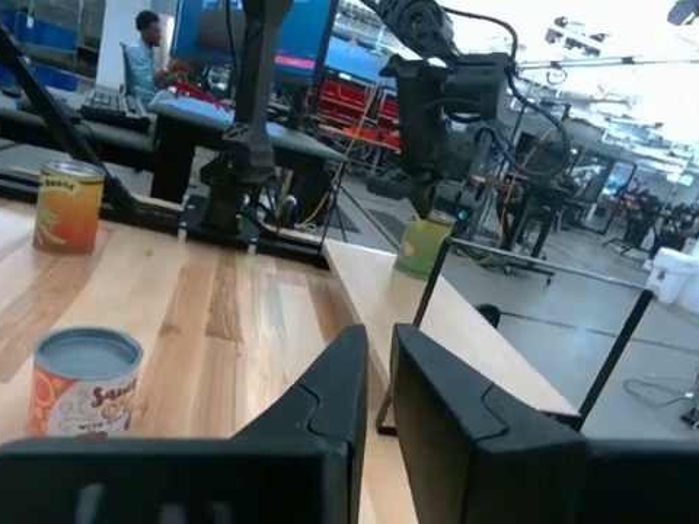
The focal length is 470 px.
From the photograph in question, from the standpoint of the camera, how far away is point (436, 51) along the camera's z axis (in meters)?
0.565

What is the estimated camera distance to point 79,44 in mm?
3611

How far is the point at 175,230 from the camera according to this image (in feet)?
2.463

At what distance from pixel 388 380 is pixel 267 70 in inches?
19.68

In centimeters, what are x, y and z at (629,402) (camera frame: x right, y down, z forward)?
(169.8, 85.4, 286.1)

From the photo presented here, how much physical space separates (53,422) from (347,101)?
4.373 m

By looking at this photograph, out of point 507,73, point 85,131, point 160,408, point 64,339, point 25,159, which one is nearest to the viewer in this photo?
point 64,339

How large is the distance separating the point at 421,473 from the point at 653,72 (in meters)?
5.687

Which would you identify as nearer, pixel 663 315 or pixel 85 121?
pixel 85 121

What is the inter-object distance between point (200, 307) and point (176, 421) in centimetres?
20.5

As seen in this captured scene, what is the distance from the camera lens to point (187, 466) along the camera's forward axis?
34 millimetres

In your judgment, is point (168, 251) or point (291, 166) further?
point (291, 166)

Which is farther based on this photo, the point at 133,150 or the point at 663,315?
the point at 663,315

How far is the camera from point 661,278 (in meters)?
4.533

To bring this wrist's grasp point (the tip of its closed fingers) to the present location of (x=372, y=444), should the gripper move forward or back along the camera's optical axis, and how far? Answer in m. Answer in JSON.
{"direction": "forward", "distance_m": 0.293}

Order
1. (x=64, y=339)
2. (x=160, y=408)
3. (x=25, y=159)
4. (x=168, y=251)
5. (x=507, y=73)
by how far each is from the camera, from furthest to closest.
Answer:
(x=25, y=159) > (x=168, y=251) > (x=507, y=73) > (x=160, y=408) > (x=64, y=339)

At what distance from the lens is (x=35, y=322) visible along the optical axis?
42.5 cm

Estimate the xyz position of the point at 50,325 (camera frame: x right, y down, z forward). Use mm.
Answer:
(-282, 60, 427)

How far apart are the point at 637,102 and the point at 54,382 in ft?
18.320

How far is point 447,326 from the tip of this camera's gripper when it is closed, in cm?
49.2

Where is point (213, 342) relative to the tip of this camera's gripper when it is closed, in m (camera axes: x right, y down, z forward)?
(-0.149, 0.066, 0.374)

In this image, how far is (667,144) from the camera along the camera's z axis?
469.7cm

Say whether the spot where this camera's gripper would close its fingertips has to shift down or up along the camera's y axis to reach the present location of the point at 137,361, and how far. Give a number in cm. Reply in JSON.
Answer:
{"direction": "down", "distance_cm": 5.0}

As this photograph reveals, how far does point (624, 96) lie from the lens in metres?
4.690

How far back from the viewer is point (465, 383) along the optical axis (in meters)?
0.075

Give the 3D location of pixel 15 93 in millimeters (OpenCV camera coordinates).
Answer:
(-804, -404, 1087)

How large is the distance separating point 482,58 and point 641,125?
5.087 metres
